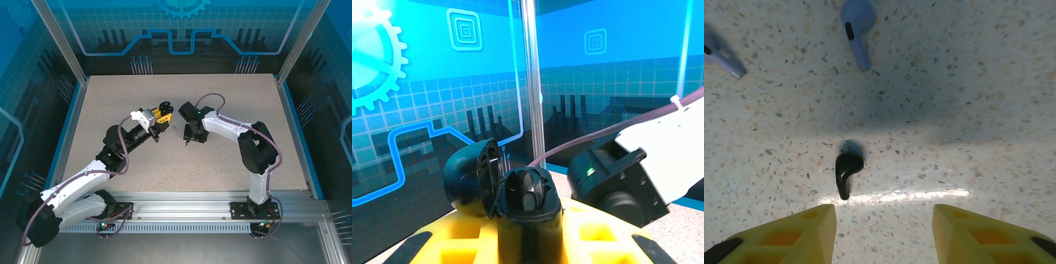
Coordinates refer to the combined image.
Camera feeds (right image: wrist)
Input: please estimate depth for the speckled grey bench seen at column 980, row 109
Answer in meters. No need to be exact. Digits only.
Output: 0.12
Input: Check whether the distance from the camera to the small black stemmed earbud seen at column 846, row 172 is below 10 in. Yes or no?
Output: Yes
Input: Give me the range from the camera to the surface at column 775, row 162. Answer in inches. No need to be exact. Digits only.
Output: 6
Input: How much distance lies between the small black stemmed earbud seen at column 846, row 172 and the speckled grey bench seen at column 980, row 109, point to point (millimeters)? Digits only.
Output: 81
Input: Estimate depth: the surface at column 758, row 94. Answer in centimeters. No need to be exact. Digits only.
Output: 13
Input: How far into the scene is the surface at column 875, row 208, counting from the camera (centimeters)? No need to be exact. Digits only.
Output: 14
